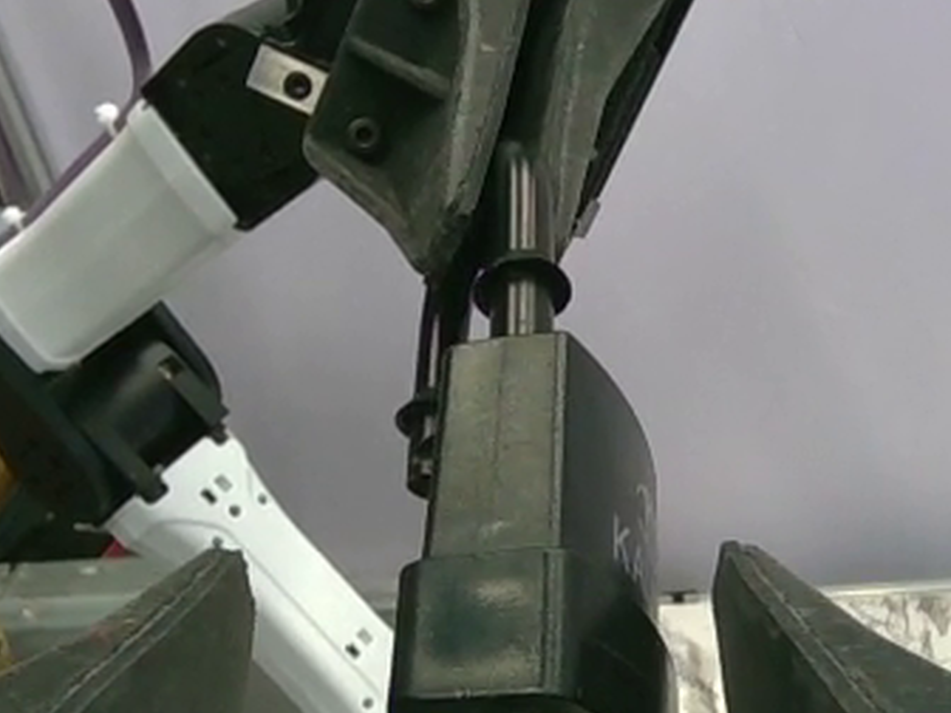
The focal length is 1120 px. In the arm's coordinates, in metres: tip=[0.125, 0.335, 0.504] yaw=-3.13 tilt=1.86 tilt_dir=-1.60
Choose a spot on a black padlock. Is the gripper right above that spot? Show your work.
Black padlock: pixel (530, 677)
Where the gripper would land: (483, 568)
Gap right in the picture ≈ 0.009 m
Gap up in the picture ≈ -0.038 m
Picture right, in the arm's axes = (cos(yaw), sin(yaw)) = (cos(-3.13), sin(-3.13)) = (-1.000, -0.012)
Picture up, in the arm's axes = (-sin(yaw), cos(yaw)) = (0.012, -1.000)
Move = gap right · picture right + gap up · picture up = 0.009 · (-1.000, -0.012) + (-0.038) · (0.012, -1.000) = (-0.009, 0.038) m
Goal = tip + move = (0.125, 0.335) + (-0.009, 0.038) = (0.116, 0.373) m
Length of the move = √((-0.009)² + 0.038²) = 0.039 m
Lined up (within 0.02 m)? 0.039 ≥ 0.02, so no
